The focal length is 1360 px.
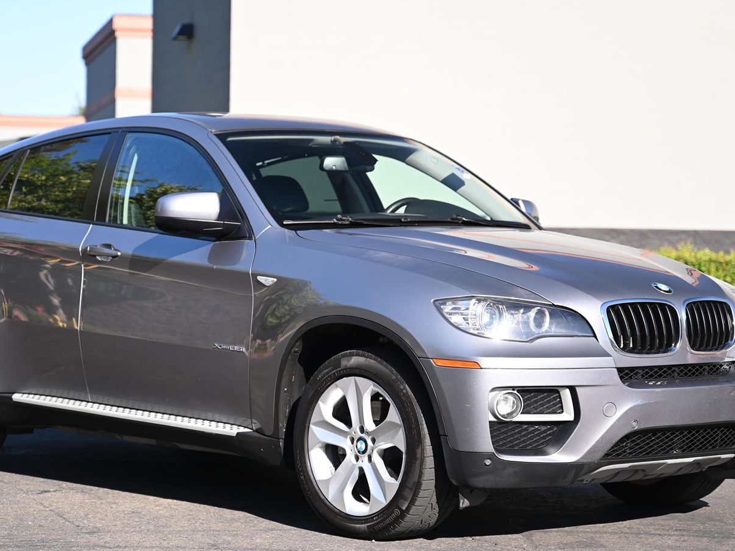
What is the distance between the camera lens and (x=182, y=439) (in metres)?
6.11

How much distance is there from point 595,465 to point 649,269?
3.20 feet

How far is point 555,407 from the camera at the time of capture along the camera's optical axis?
5.17 m

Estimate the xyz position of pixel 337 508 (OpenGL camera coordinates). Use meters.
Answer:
(-0.12, -0.95, -5.52)

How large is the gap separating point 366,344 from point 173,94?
2077cm

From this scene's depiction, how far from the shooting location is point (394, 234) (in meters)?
5.85

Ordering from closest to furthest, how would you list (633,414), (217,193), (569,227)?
1. (633,414)
2. (217,193)
3. (569,227)

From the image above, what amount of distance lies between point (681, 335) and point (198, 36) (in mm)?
19443

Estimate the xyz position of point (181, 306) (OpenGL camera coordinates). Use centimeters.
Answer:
(-84, -14, -608)

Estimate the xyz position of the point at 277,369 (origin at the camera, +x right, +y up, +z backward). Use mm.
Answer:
(-381, -395, -5722)

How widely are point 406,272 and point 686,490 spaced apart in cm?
190

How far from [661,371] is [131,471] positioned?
3.21 meters

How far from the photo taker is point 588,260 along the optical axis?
5689 millimetres

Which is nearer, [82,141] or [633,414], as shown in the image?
[633,414]

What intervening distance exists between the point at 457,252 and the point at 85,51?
144 feet

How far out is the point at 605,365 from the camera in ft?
17.0

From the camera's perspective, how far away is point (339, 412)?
220 inches

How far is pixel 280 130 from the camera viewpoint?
6.70 meters

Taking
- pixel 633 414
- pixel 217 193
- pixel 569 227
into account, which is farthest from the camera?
pixel 569 227

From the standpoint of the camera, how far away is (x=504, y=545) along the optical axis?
5456mm

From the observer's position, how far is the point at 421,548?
5.36 meters

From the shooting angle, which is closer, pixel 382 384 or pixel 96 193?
pixel 382 384

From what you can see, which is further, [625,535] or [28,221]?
[28,221]
